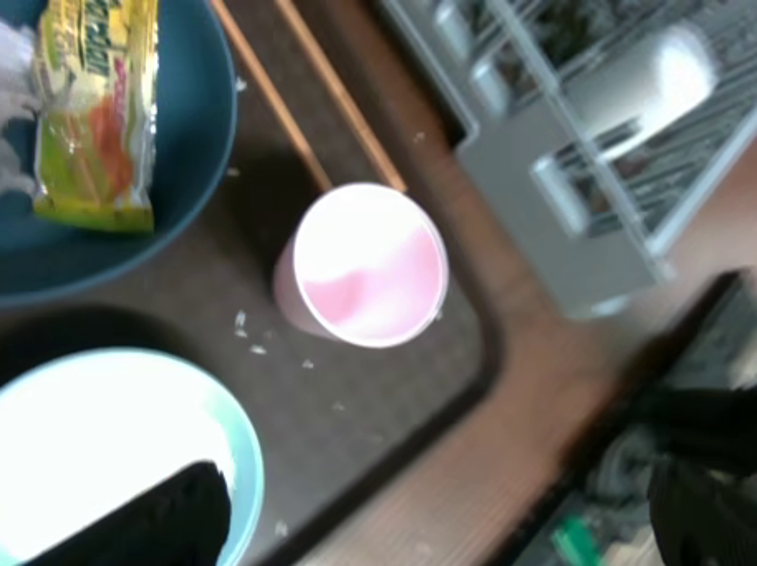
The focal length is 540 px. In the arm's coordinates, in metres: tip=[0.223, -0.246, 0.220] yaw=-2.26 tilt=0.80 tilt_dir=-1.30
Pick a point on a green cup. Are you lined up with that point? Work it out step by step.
Green cup: at (68, 447)
Where the gripper would land, going straight down: (233, 427)
Gap right in the picture: about -0.066 m
Gap up in the picture: about -0.010 m
Picture right, in the arm's axes = (cos(yaw), sin(yaw)) = (cos(-2.26), sin(-2.26)) = (-0.636, -0.772)
Picture up, in the arm's axes = (-sin(yaw), cos(yaw)) = (0.772, -0.636)
Move = gap right * picture right + gap up * picture up = -0.066 * (-0.636, -0.772) + (-0.010) * (0.772, -0.636) = (0.034, 0.057) m
Goal = tip + move = (0.223, -0.246) + (0.034, 0.057) = (0.257, -0.189) m
Length of the move = sqrt(0.034^2 + 0.057^2) = 0.066 m
Lined up (within 0.02 m)? 0.066 >= 0.02, so no
